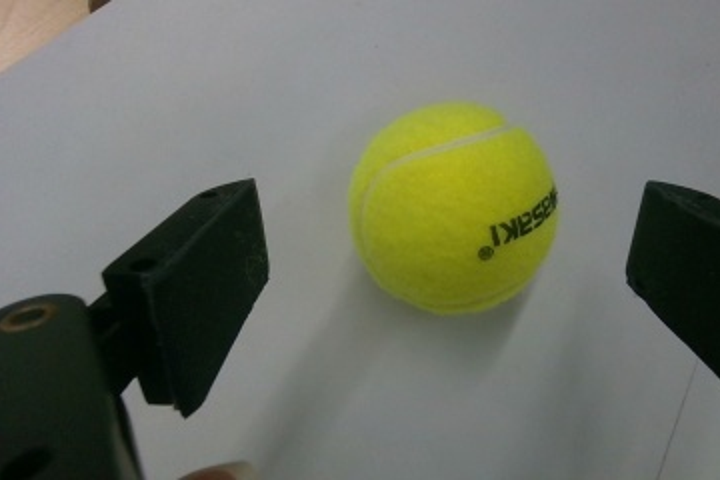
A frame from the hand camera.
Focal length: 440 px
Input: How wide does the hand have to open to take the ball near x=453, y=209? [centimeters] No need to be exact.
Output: 6
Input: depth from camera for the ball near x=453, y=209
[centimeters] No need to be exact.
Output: 11
